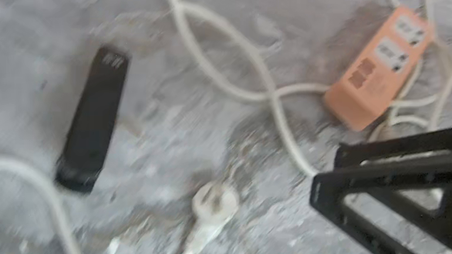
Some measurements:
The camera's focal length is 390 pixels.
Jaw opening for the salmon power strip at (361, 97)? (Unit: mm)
51 mm
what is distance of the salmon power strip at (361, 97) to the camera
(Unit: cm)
36.2 cm
